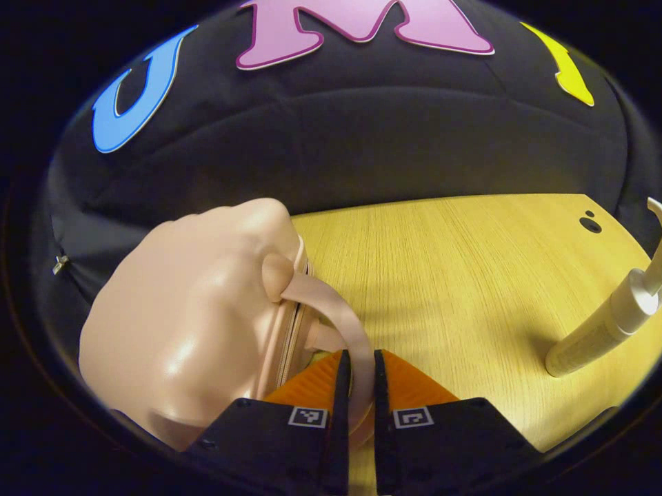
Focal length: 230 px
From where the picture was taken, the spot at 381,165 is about 36 cm away.
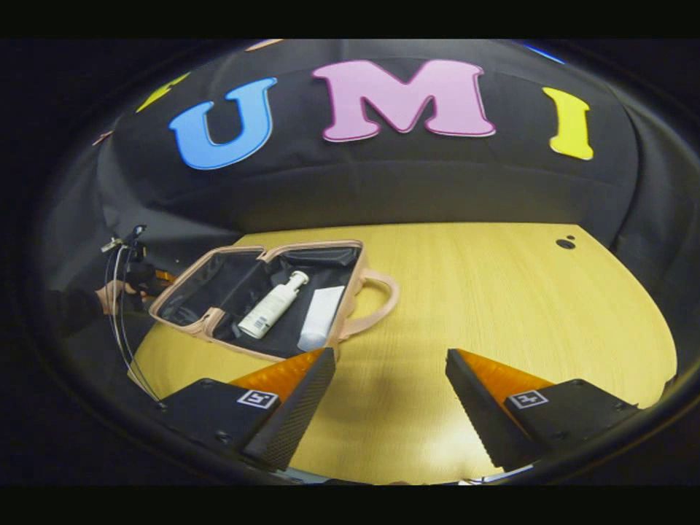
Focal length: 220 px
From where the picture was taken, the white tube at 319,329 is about 30 cm away.
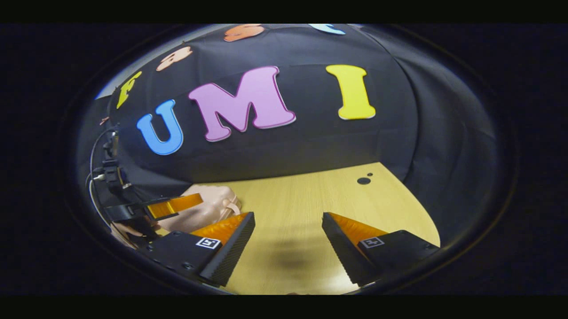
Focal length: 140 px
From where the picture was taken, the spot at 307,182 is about 56 cm away.
